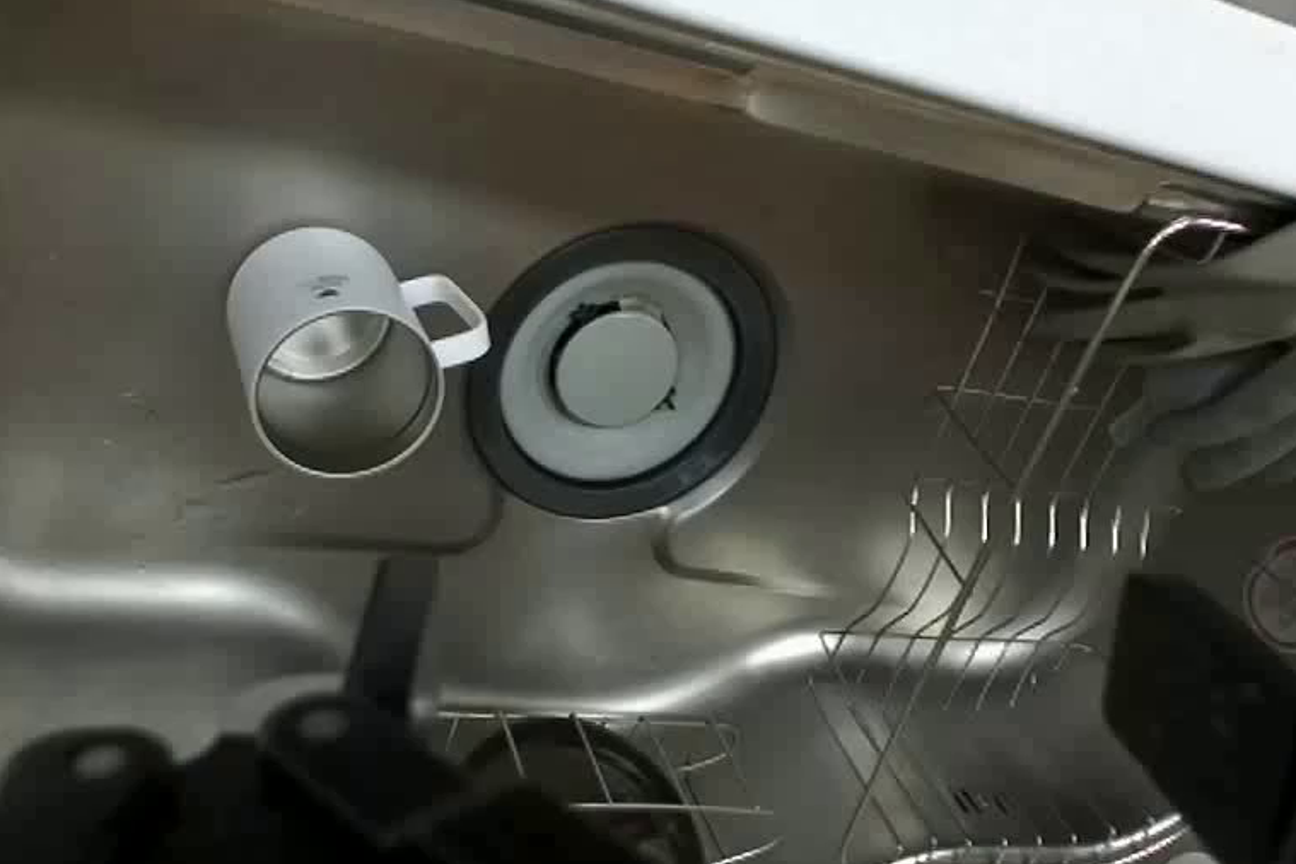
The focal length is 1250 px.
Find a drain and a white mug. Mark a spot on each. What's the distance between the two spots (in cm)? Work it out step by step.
Drain: pixel (620, 385), depth ≈ 73.2 cm
White mug: pixel (340, 356), depth ≈ 63.4 cm
Difference across the image ≈ 14.8 cm
Depth difference = 73.2 - 63.4 = 9.8 cm
Distance = √(difference across the image² + depth difference²) = √(14.8² + 9.8²) = 17.8 cm
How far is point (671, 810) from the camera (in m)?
0.70
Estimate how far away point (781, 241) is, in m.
0.68
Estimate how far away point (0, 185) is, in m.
0.55
